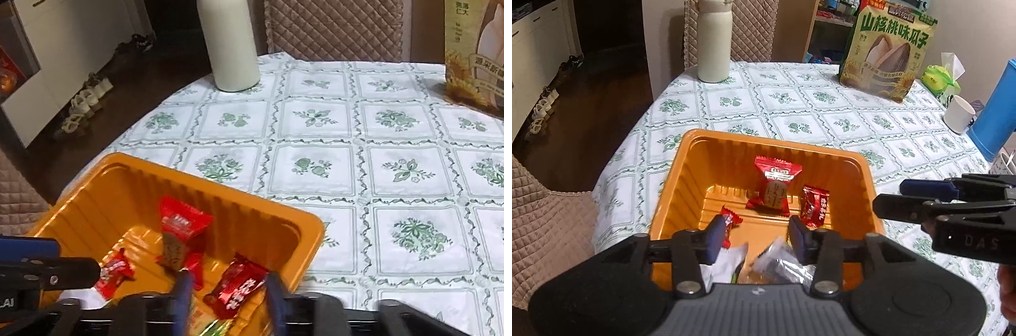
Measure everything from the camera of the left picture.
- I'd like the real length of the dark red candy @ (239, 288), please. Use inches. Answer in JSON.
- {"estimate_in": 1.9}
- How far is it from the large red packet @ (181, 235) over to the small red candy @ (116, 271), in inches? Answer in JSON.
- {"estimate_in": 3.0}
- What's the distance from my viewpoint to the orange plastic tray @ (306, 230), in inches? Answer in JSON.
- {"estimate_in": 8.8}
